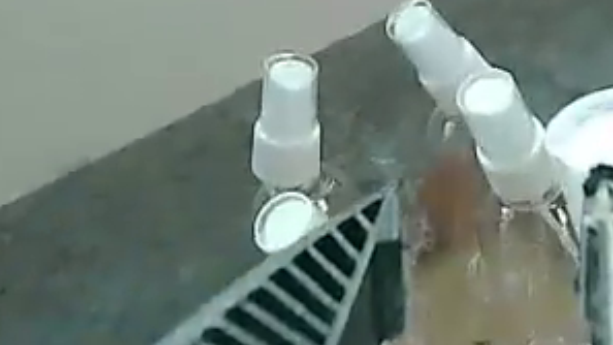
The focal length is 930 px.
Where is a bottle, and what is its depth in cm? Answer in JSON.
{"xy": [296, 191], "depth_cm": 30.3}
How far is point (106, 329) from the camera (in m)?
0.401
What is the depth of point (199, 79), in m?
0.523
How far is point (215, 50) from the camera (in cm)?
52.0
